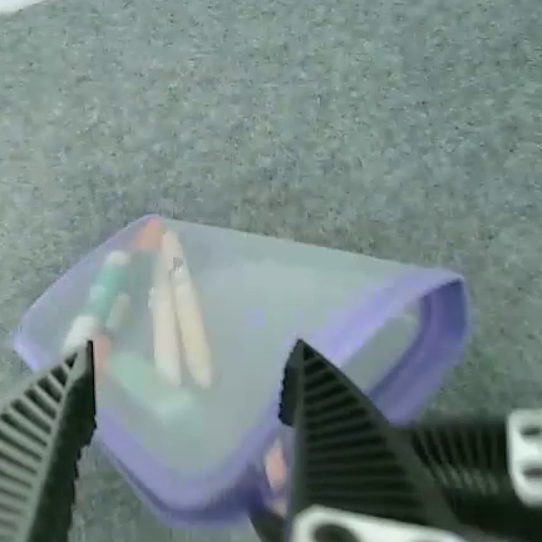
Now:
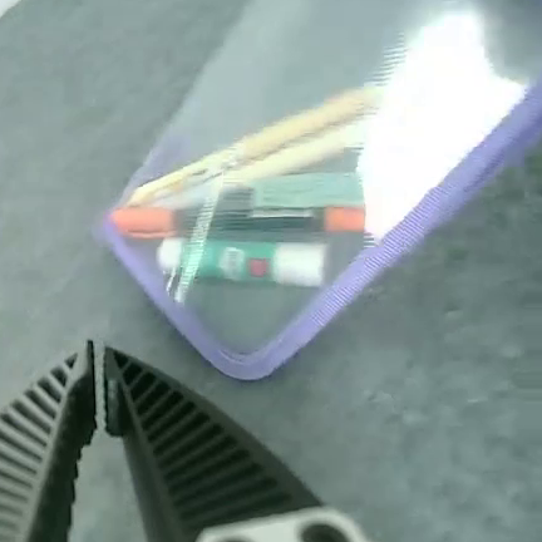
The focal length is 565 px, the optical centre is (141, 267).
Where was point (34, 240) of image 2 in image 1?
[5, 235]
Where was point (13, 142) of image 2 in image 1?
[7, 135]
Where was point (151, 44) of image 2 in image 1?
[155, 92]
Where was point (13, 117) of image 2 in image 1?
[13, 111]
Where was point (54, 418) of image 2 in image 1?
on the gripper
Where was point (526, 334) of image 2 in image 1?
hidden
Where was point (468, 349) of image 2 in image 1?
hidden
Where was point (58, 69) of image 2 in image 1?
[67, 81]
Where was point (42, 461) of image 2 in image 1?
on the gripper
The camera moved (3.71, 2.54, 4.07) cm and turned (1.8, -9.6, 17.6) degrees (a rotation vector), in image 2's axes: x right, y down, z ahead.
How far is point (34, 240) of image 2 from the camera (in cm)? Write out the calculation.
In image 1: (5, 235)
Lens distortion: small
With the camera's turn undone = (5, 235) rotated by (-1.8, 9.6, -17.6) degrees = (100, 280)
Shift in x = 100 − 34 = 66 px
Pixels from centre = 100 − 141 = -41 px
Depth = (focal length × move right − pixels from centre × move ahead) / shift = (565 × 3.71 − (-41) × 4.07) / 66 = (2096.15 − (-166.87)) / 66 = 2263.02 / 66 = 34.3 cm
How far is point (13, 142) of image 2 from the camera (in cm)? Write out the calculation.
In image 1: (7, 135)
Lens distortion: small
With the camera's turn undone = (7, 135) rotated by (-1.8, 9.6, -17.6) degrees = (74, 188)
Shift in x = 74 − 13 = 61 px
Pixels from centre = 74 − 141 = -67 px
Depth = (focal length × move right − pixels from centre × move ahead) / shift = (565 × 3.71 − (-67) × 4.07) / 61 = (2096.15 − (-272.69)) / 61 = 2368.84 / 61 = 38.8 cm
